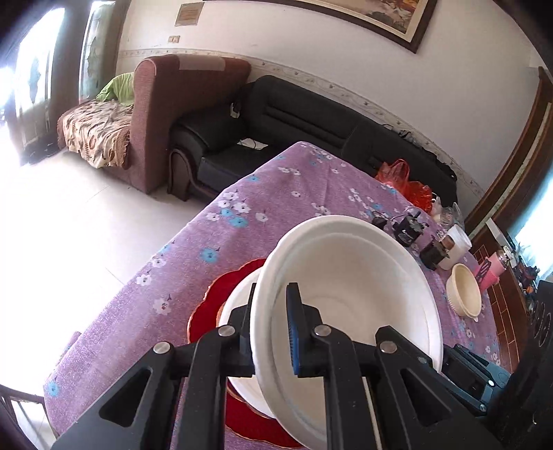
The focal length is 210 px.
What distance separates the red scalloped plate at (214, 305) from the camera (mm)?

193 millimeters.

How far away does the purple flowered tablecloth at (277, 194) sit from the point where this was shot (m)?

0.400 meters.

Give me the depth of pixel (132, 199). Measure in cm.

121.6 centimeters.

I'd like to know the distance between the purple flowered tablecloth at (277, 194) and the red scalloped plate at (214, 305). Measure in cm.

26.0 centimeters.

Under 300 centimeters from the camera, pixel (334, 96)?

Yes.

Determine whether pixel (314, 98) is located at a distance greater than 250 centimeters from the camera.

No.

